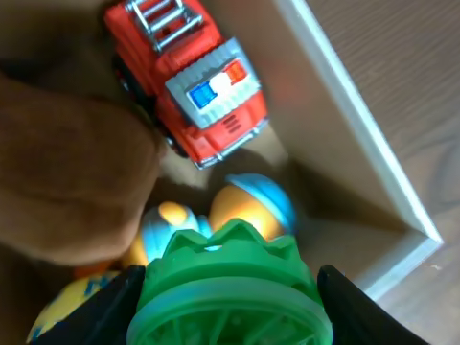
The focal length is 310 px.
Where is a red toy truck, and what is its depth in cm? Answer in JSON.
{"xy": [185, 70], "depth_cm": 14.3}
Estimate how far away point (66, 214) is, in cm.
12.4
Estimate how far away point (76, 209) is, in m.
0.13
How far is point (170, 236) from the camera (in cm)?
15.8
